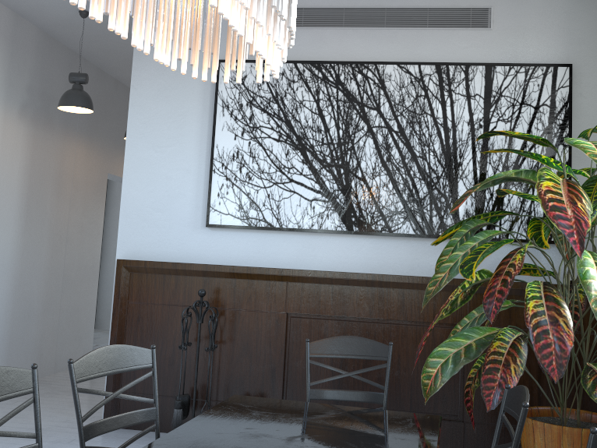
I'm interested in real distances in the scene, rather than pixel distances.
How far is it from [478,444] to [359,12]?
318 centimetres

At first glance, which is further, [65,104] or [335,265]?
[65,104]

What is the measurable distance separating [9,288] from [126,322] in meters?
1.66

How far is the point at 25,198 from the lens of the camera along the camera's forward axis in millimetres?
6349

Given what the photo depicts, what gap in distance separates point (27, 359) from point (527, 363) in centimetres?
450

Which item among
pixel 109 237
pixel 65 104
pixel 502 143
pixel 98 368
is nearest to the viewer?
pixel 98 368

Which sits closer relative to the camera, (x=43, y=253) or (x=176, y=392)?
(x=176, y=392)

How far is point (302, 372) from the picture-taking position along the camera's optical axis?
502cm

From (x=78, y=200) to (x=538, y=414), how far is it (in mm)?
5194

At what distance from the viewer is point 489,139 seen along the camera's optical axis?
16.0 feet

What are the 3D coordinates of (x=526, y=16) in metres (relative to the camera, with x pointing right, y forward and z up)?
(1.66, 4.93, 1.51)

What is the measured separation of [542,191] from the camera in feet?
10.2

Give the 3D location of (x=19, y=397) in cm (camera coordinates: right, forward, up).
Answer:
(-236, 597, -147)

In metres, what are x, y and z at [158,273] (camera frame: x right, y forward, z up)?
(-1.04, 5.16, -0.36)

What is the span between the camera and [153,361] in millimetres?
2652

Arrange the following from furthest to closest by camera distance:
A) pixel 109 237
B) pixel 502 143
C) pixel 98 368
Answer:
pixel 109 237 > pixel 502 143 > pixel 98 368

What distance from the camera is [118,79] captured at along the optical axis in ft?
26.8

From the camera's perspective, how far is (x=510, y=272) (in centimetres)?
338

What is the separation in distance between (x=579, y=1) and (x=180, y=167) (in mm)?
3169

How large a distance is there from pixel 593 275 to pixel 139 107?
3509 mm

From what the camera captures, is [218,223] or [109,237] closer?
[218,223]

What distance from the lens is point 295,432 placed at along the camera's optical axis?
96.8 inches

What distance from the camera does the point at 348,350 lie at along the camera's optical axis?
128 inches
